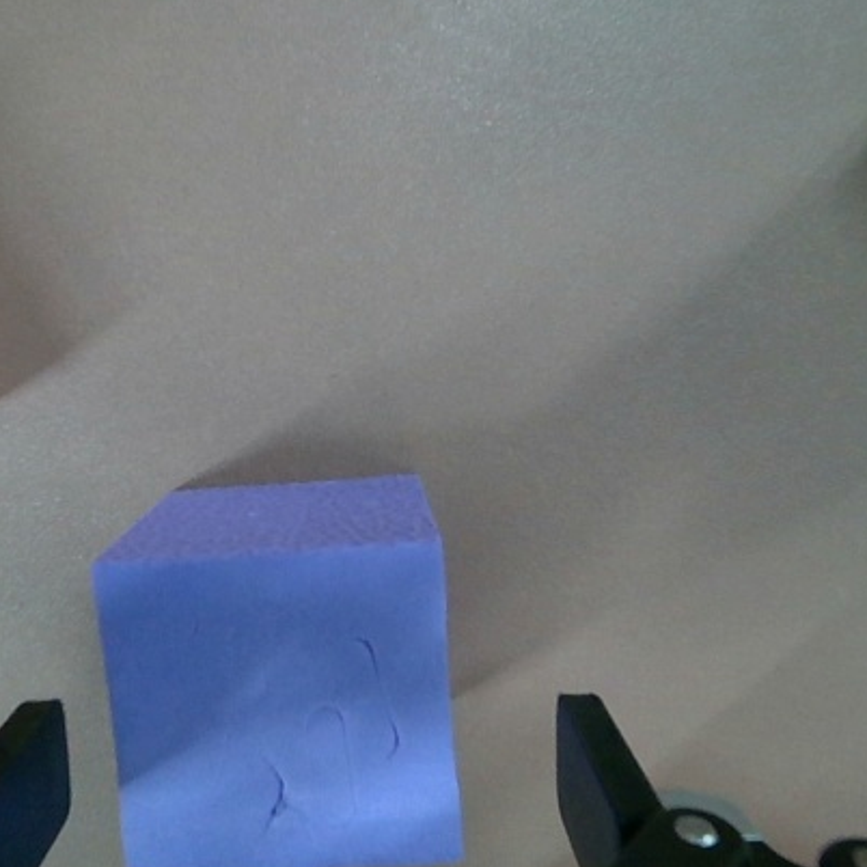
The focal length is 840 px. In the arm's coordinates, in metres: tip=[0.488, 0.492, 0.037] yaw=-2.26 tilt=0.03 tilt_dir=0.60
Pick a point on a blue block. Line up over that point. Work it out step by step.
Blue block: pixel (272, 630)
Going straight down, the gripper lands at: (312, 710)
Error right in the image ≈ -0.003 m
Error up in the image ≈ 0.027 m
Image right, in the arm's axes = (cos(yaw), sin(yaw)) = (cos(-2.26), sin(-2.26)) = (-0.636, -0.772)
Image up, in the arm's axes = (-sin(yaw), cos(yaw)) = (0.772, -0.636)
Move = error right × image right + error up × image up = -0.003 × (-0.636, -0.772) + 0.027 × (0.772, -0.636) = (0.023, -0.015) m
New position = tip + move = (0.488, 0.492) + (0.023, -0.015) = (0.511, 0.477) m
Distance to move = √(0.023² + (-0.015)²) = 0.027 m
Already lined up (within 0.02 m)? 0.027 ≥ 0.02, so no
